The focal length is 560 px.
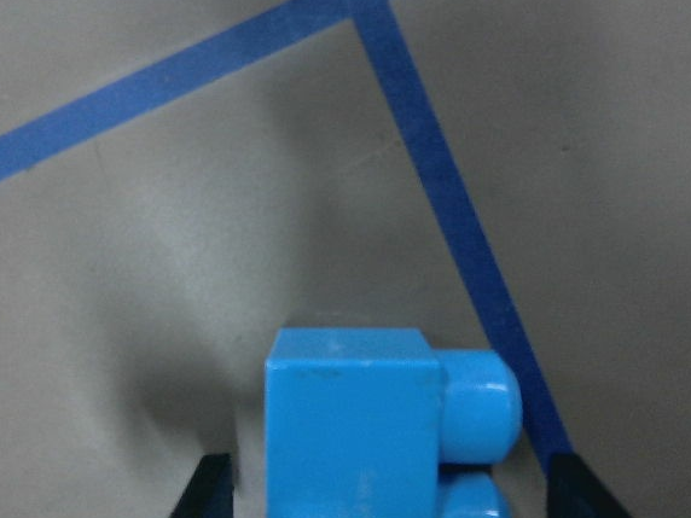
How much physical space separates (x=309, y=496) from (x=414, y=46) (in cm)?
11.1

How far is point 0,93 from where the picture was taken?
0.14 meters

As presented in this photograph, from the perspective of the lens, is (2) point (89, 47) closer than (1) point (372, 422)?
No

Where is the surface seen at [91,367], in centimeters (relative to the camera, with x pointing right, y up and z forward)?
(-6.8, -2.9, 15.1)

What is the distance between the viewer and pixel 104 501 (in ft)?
0.51

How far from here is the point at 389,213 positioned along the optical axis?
0.482ft

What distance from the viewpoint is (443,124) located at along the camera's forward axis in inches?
5.69

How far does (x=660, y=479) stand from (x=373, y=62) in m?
0.14

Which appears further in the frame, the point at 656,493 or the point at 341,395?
the point at 656,493

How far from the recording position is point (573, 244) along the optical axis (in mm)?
148

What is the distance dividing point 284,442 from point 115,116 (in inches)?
3.60

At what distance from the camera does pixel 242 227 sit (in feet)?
0.48

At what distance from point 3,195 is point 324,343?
9.2 centimetres

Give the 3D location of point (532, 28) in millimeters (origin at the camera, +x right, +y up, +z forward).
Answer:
(47, 58, 142)

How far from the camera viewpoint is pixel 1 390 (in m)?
0.15

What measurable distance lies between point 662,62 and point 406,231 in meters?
0.08

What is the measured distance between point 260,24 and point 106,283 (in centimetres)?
7.8

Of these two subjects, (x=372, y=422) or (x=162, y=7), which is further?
(x=162, y=7)

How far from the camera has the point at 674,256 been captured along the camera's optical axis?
14.9cm

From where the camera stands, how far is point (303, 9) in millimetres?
141

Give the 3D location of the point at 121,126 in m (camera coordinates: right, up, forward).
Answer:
(-0.057, 0.034, 0.144)
